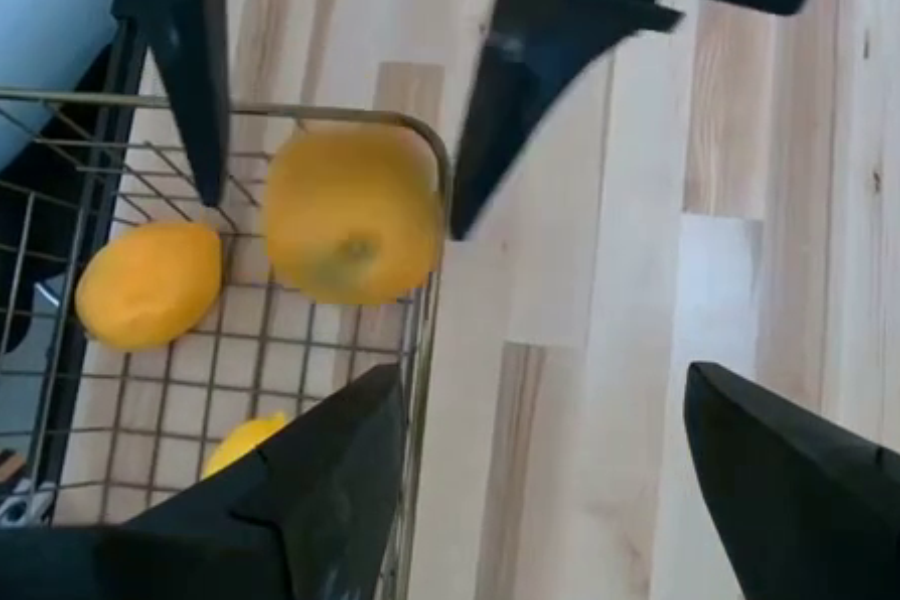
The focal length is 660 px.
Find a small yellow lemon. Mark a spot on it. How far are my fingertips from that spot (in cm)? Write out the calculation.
Where the fingertips would meet: at (549, 395), depth ≈ 10.9 cm
Small yellow lemon: at (152, 276), depth ≈ 31.5 cm
Ahead = object depth − fingertip depth = 31.5 − 10.9 = 20.6 cm
Right of the fingertips ≈ -17.2 cm
Down from the fingertips ≈ -2.2 cm
Straight-line distance = √(ahead² + right² + down²) = √(20.6² + (-17.2)² + (-2.2)²) = 26.9 cm
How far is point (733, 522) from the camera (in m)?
0.089
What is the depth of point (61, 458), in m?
0.349
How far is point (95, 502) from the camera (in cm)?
34.6
